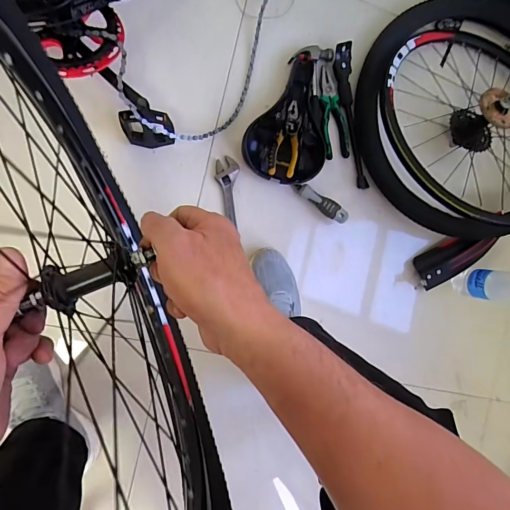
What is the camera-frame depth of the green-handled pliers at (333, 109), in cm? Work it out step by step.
Edges: (328, 62), (343, 158)
Actual size across the line of sight: about 20.4 cm
Apparent size = sqrt((343 - 328)^2 + (158 - 62)^2) = 97 px
Focal length: about 370 px
Depth = focal length * actual size / apparent size = 370 * 20.4 / 97 = 77.8 cm
